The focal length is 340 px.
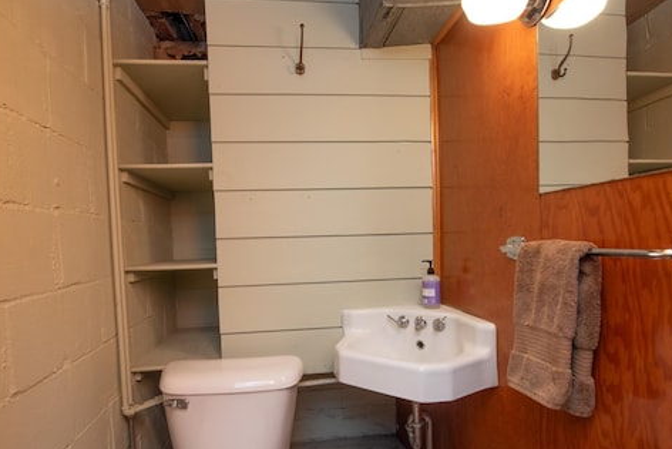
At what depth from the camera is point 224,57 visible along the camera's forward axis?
4.67 ft

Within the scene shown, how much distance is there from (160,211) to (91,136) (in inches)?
24.2

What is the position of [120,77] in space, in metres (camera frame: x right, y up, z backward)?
(-0.84, 0.56, -1.35)

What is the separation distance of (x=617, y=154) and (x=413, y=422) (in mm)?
1056

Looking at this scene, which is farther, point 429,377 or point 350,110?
point 350,110

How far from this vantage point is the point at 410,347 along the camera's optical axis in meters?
1.35

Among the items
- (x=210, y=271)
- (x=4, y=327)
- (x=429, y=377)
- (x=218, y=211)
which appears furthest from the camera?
(x=210, y=271)

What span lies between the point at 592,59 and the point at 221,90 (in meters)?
1.21

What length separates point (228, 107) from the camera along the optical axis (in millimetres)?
1413

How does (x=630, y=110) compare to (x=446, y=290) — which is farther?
(x=446, y=290)

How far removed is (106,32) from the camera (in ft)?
4.20

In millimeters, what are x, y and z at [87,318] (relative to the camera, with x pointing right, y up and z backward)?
(-784, -300, -1011)

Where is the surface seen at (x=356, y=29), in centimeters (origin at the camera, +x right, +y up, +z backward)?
(8, 82, -153)

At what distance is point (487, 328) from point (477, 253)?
0.27 metres

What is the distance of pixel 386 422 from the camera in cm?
180

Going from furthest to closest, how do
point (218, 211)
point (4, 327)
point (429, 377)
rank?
point (218, 211), point (429, 377), point (4, 327)

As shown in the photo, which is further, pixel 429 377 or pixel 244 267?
pixel 244 267

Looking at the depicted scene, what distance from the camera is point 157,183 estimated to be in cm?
158

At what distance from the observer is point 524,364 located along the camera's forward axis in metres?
0.84

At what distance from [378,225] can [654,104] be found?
3.06 ft

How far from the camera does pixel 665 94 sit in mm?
684

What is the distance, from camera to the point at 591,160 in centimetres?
82

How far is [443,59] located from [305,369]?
1.43m
